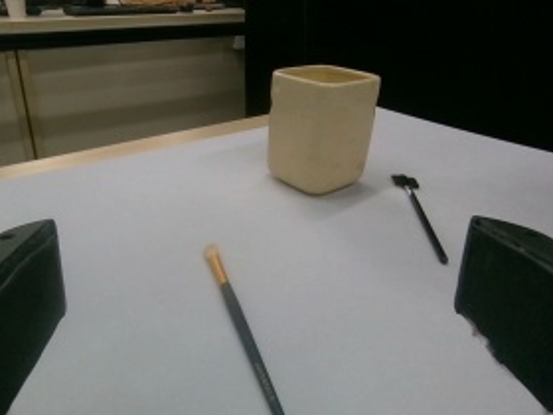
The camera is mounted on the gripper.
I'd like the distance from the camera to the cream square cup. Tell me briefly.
Roughly 388 millimetres from the viewpoint.
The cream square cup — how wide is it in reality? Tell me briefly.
Approximately 97 millimetres.
